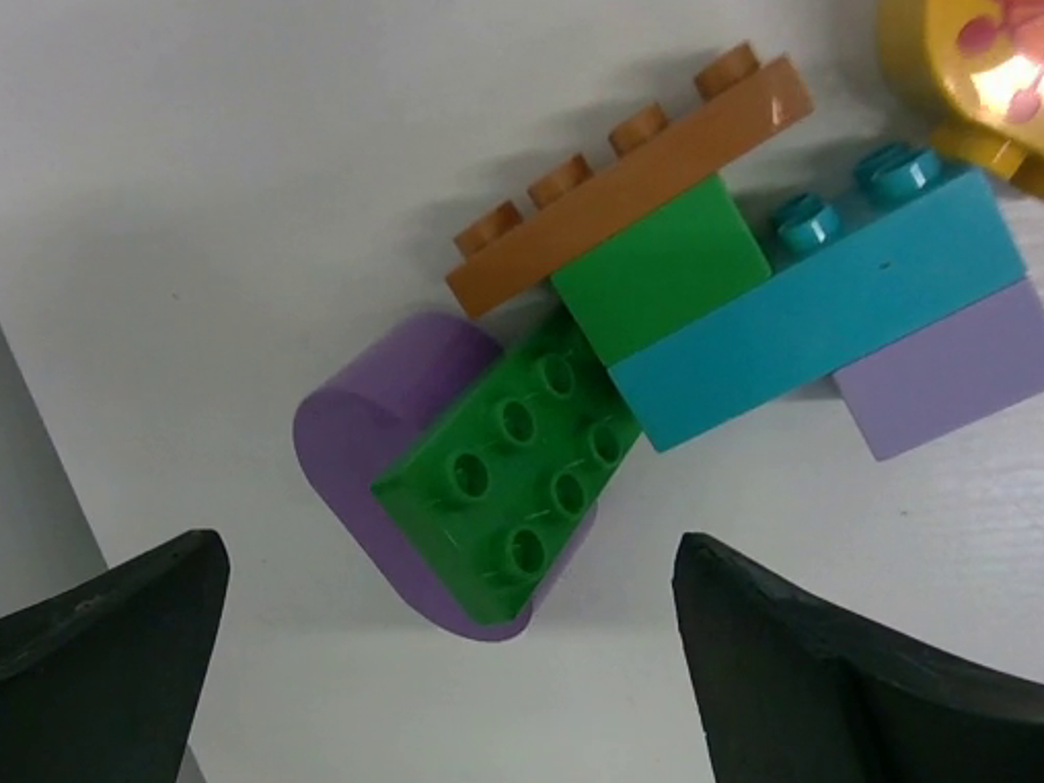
If this picture were rotated 90 degrees clockwise, which of the teal brick near <823, 307> or the green studded brick near <523, 469> would be further left?
Answer: the green studded brick
If someone behind the camera can't find the green block near <660, 266>, should I say check to the left or right of the teal brick near <823, 307>?
Answer: left
Which edge should a side-to-side scan start from, left or right, if the teal brick near <823, 307> is meant to come ahead of the green block near <660, 266>?
Answer: right
If the lilac block near <954, 368> tows the green studded brick near <523, 469> behind it, which way is the pair heading in the image, right or left?
Answer: right
Treating the image as a 2D array with row 0 at the bottom, is the green studded brick near <523, 469> in a lower-numbered row than the teal brick near <823, 307>?
Answer: yes
